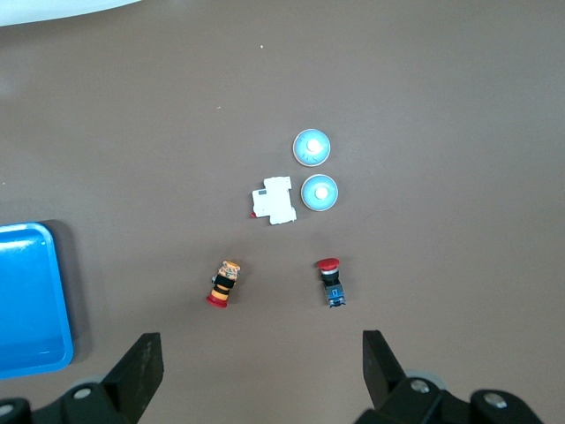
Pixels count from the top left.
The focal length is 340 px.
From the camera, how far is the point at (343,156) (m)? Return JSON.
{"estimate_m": 0.604}
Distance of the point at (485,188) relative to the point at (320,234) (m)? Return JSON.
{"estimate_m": 0.309}
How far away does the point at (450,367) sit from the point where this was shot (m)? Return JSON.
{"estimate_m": 0.630}
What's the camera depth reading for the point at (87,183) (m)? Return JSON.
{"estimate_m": 0.602}
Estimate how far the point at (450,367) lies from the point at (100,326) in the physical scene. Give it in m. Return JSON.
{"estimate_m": 0.651}
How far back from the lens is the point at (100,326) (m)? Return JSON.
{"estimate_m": 0.619}
